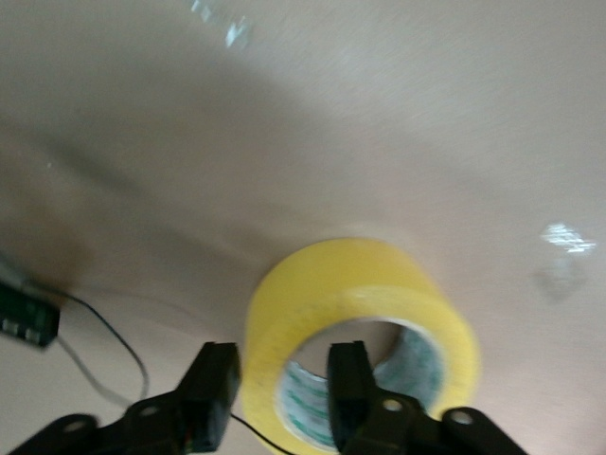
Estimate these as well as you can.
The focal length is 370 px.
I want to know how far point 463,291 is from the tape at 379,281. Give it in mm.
In the real scene, point 463,291 and the tape at 379,281 are separated by 92 millimetres, point to point.
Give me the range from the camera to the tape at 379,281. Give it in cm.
In this image, the depth of the tape at 379,281 is roughly 14.5 centimetres.
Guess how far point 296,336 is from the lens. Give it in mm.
In this image, the depth of point 296,336 is roughly 142 millimetres.
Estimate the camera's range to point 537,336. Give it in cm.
Seen from the camera, point 537,336 lies at a depth of 23.0 centimetres.
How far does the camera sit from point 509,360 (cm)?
Point 509,360 is at a depth of 23.6 centimetres.
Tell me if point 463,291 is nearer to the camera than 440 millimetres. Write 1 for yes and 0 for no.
1
